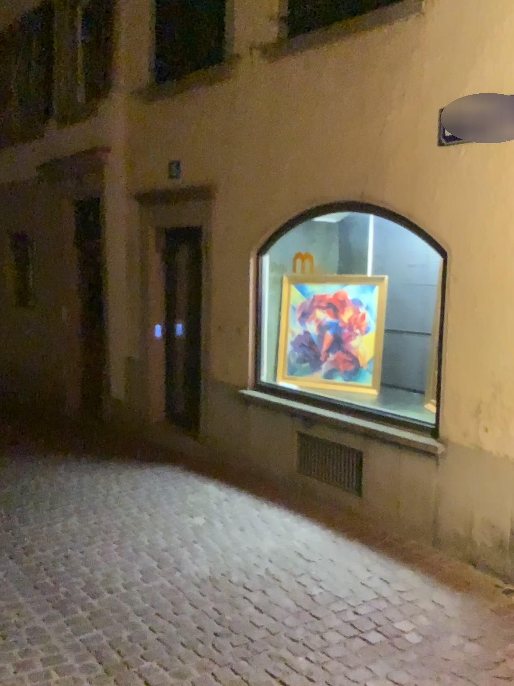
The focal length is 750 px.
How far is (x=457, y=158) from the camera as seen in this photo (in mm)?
4291

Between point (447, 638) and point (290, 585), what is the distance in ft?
2.93

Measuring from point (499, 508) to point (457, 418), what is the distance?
56cm

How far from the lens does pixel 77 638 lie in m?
3.49

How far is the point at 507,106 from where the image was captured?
400 cm

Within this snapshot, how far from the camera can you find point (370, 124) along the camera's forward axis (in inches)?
190

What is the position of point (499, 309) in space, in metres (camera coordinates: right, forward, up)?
(1.32, 4.13, 0.18)

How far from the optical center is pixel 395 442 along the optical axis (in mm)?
4835

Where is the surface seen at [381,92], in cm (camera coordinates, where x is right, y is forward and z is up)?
(79, 476, 158)

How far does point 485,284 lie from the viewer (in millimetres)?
4193

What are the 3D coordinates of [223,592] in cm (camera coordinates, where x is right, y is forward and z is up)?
(-17, 397, -131)

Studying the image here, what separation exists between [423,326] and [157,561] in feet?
7.25

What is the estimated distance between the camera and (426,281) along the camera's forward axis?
4.85m

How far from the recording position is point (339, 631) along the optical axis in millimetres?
3559

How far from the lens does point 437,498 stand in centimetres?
454
